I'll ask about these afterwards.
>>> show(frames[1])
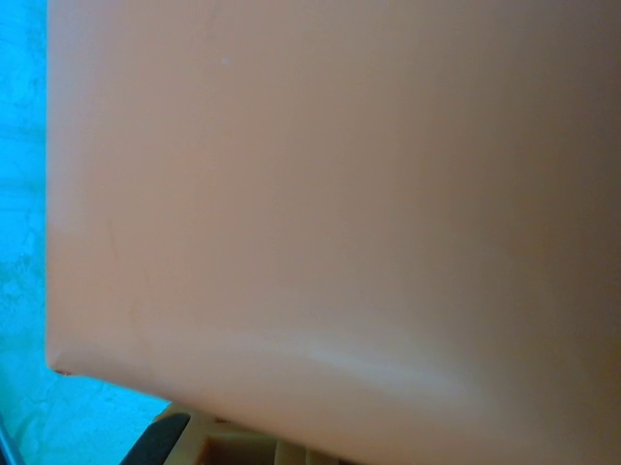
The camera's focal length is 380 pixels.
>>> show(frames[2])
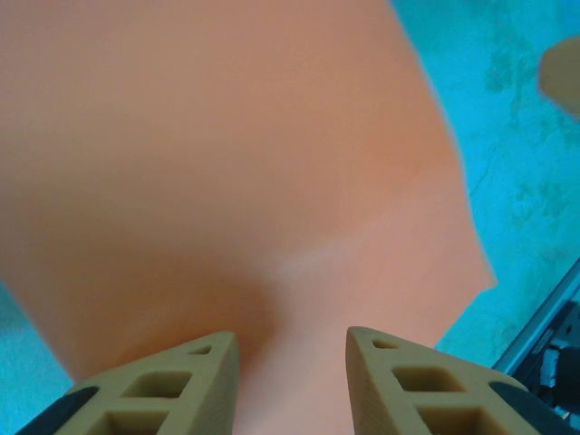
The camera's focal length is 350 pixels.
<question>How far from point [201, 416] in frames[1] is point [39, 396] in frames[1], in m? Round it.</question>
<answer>0.28 m</answer>
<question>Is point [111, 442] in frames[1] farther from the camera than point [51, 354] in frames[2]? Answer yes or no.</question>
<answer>Yes</answer>
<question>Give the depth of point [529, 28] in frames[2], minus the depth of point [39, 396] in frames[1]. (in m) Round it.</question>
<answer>0.12 m</answer>
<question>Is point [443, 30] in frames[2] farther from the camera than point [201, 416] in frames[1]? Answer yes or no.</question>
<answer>Yes</answer>
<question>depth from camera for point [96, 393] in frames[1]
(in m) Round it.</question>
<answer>0.21 m</answer>
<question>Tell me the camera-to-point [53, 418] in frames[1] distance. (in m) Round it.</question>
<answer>0.25 m</answer>
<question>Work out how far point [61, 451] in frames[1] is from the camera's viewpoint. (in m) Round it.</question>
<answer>0.24 m</answer>
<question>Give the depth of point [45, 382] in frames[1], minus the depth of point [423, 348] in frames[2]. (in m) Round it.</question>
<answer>0.18 m</answer>
